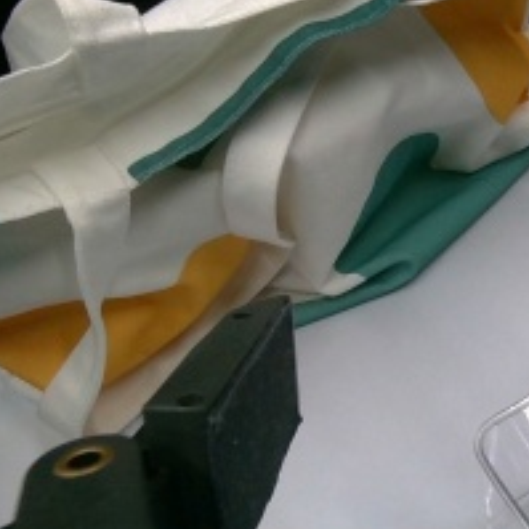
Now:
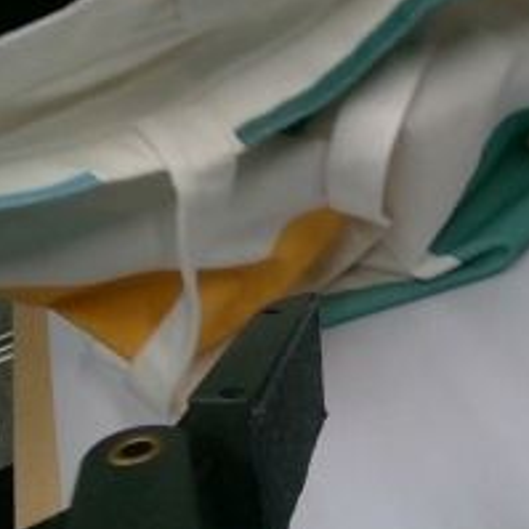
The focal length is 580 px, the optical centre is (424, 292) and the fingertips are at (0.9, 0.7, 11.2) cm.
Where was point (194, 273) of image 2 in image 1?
[99, 303]
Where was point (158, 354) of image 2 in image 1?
[69, 382]
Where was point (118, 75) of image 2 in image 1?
[18, 129]
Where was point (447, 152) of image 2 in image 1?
[338, 177]
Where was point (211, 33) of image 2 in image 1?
[108, 97]
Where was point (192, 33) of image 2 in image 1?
[91, 99]
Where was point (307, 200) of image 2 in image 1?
[208, 228]
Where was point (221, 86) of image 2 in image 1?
[115, 128]
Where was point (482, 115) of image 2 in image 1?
[368, 142]
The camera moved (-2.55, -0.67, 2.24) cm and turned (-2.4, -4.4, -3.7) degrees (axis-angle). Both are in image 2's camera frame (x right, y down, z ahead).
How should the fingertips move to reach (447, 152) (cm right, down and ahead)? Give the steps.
In image 1: (338, 177)
Lens distortion: small
Corrected for the turn = (338, 177) rotated by (2.4, 4.4, 3.7) degrees = (391, 149)
Shift in x = 391 - 447 = -56 px
Pixels from centre = 391 - 424 = -33 px
Depth = (focal length * move right - pixels from centre * move ahead) / shift = (580 * (-2.55) - (-33) * 2.24) / (-56) = (-1479 - (-73.92)) / (-56) = -1405.08 / (-56) = 25.1 cm
Right of the camera = (x - centre x) * depth / focal length = (447 - 424) * 25.1 / 580 = 1.0 cm
Down from the camera = (y - centre y) * depth / focal length = (152 - 292) * 25.1 / 580 = -6.1 cm
From the fingertips = (right, down, depth) - fingertips = (1.0, -6.1, 25.1) - (0.9, 0.7, 11.2) = (0.1, -6.8, 13.9) cm
Between the fingers? no
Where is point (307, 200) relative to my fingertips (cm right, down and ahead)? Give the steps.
In image 1: (208, 228)
Lens distortion: small
Corrected for the turn = (208, 228) rotated by (2.4, 4.4, 3.7) degrees = (261, 193)
Shift in x = 261 - 307 = -46 px
Pixels from centre = 261 - 424 = -163 px
Depth = (focal length * move right - pixels from centre * move ahead) / shift = (580 * (-2.55) - (-163) * 2.24) / (-46) = (-1479 - (-365.12)) / (-46) = -1113.88 / (-46) = 24.2 cm
Right of the camera = (x - centre x) * depth / focal length = (307 - 424) * 24.2 / 580 = -4.9 cm
Down from the camera = (y - centre y) * depth / focal length = (200 - 292) * 24.2 / 580 = -3.8 cm
From the fingertips = (right, down, depth) - fingertips = (-4.9, -3.8, 24.2) - (0.9, 0.7, 11.2) = (-5.8, -4.5, 13.0) cm
Between the fingers? no
